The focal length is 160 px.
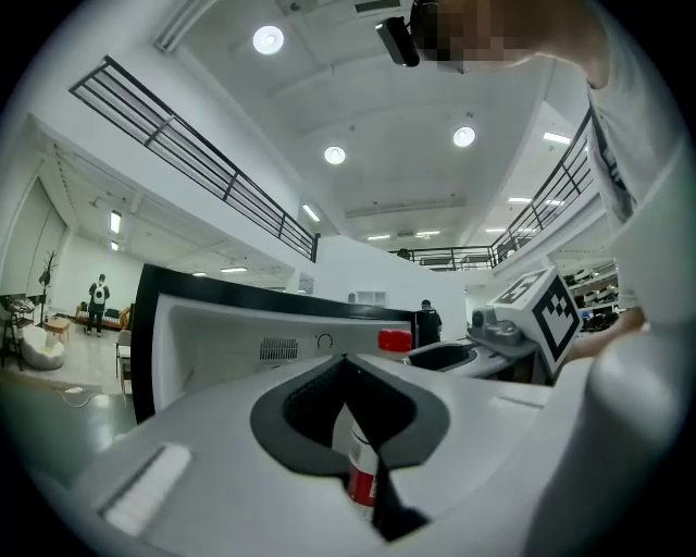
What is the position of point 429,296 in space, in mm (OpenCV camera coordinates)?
(2066, 533, 3685)

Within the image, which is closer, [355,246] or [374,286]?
[374,286]

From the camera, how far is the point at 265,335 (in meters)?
0.331

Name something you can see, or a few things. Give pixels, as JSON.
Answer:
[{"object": "clear red-labelled plastic bottle", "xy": [361, 469]}]

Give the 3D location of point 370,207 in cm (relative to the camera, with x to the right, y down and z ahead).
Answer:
(114.4, -288.4, 668.1)

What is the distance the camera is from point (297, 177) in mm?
4374

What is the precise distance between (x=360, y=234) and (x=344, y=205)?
2284mm

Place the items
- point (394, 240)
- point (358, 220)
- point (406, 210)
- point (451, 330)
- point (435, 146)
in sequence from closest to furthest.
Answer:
1. point (451, 330)
2. point (435, 146)
3. point (406, 210)
4. point (358, 220)
5. point (394, 240)

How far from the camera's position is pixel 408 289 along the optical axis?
3870 mm

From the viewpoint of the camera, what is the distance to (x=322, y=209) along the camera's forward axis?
579.0cm

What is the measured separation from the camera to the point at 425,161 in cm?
436.5

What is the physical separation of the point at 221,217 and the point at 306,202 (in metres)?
3.720

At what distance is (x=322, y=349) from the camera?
410mm

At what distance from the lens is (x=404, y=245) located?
8472 mm

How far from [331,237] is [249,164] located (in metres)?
3.085

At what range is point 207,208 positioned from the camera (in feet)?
6.345

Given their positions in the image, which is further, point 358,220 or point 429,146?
point 358,220

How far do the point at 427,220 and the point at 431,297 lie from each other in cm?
496.8
